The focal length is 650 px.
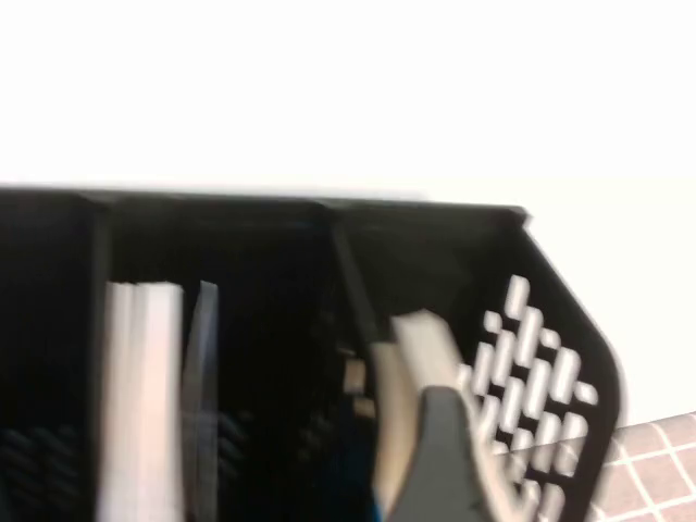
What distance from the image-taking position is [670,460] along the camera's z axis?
60.6 centimetres

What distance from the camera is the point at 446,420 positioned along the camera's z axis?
9.6 cm

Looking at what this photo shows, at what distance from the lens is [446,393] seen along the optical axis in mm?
107

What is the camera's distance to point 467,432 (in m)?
0.09

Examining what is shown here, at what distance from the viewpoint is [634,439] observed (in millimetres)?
613

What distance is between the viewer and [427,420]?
0.10 meters
